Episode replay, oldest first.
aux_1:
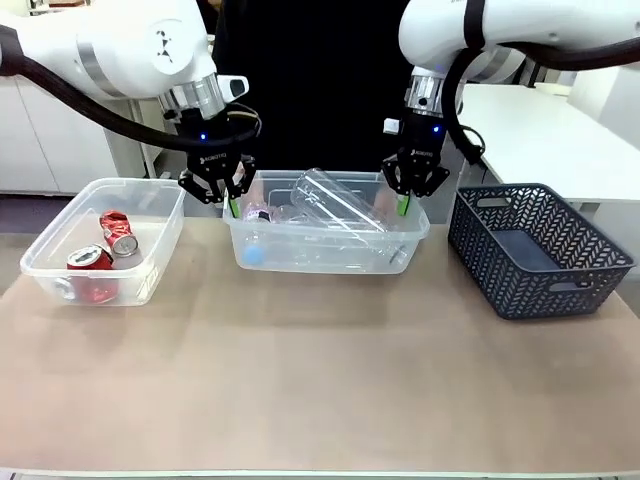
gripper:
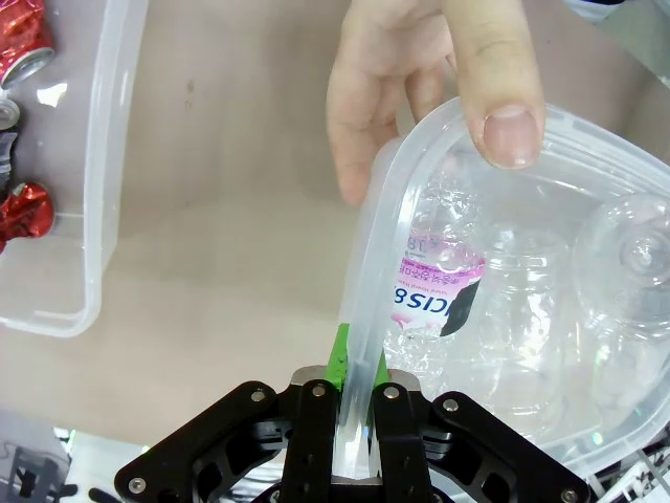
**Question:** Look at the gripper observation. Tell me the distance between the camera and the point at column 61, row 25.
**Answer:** 205 millimetres.

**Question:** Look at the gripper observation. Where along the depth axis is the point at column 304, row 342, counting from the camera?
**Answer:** 364 millimetres.

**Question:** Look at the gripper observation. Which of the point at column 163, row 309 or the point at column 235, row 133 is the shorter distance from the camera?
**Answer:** The point at column 235, row 133.

